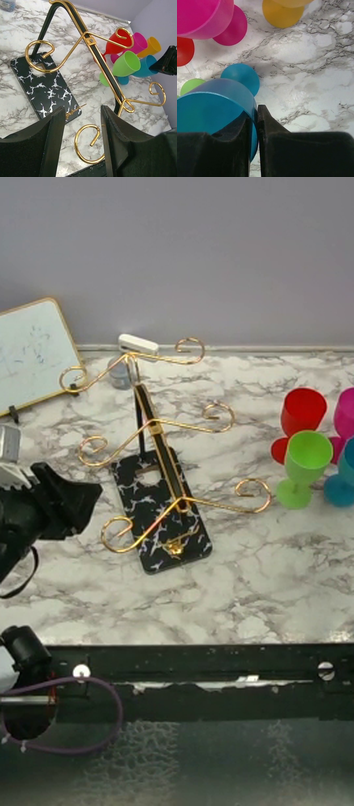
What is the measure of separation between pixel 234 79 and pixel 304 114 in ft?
0.52

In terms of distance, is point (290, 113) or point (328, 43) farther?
point (290, 113)

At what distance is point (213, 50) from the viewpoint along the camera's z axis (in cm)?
27.8

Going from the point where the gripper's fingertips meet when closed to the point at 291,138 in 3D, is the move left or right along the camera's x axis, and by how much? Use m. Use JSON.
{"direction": "right", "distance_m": 0.016}

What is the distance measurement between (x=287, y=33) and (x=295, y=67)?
0.07 m

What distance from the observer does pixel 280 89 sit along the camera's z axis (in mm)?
291

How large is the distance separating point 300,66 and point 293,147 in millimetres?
263

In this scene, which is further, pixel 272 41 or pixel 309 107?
pixel 309 107

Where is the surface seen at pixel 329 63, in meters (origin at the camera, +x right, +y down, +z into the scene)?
(0.123, -0.048, 0.280)

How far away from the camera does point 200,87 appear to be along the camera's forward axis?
0.12m

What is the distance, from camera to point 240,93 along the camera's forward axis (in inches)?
5.04

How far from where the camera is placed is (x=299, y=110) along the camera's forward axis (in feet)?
0.98

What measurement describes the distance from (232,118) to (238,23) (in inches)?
6.89

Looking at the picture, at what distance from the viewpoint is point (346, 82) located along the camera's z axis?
0.940ft

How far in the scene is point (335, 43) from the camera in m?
0.27

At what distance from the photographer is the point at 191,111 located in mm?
151

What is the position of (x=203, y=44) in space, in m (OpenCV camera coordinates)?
(-0.120, -0.086, 0.276)

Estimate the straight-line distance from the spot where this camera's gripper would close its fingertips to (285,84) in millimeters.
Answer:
151

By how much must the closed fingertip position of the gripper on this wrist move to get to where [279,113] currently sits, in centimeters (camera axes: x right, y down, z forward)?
(3.9, 3.3, 15.2)

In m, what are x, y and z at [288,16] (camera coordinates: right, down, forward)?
(0.041, -0.129, 0.261)

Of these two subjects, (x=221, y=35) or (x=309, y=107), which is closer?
(x=221, y=35)

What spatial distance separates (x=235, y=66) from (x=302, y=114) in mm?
167

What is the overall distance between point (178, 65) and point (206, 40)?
77 millimetres

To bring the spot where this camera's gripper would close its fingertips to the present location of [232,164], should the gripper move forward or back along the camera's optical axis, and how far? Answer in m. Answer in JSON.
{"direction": "back", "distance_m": 0.091}

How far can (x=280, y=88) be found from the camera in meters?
0.29
